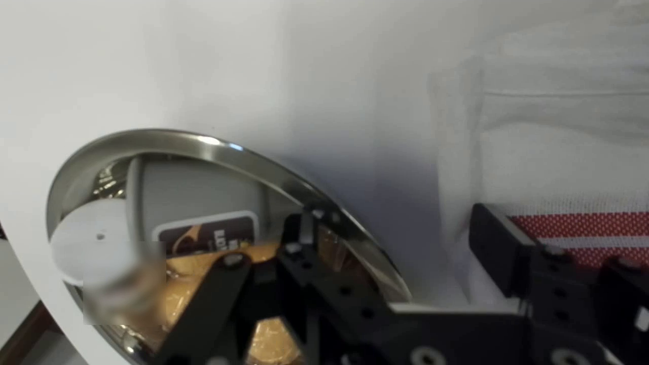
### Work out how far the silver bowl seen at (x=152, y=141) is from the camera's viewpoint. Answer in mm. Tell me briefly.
Approximately 148 mm.

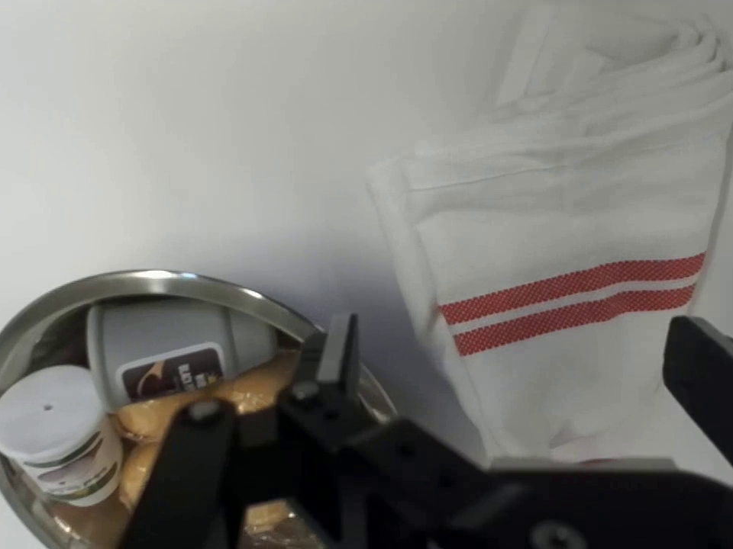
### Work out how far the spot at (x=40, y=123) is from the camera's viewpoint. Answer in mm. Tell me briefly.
Approximately 261 mm.

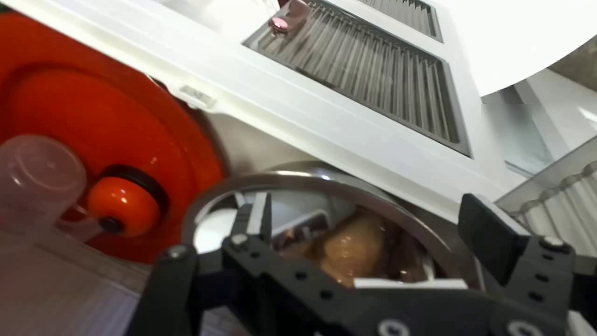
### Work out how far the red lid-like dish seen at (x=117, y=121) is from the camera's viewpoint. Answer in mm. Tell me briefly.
Approximately 297 mm.

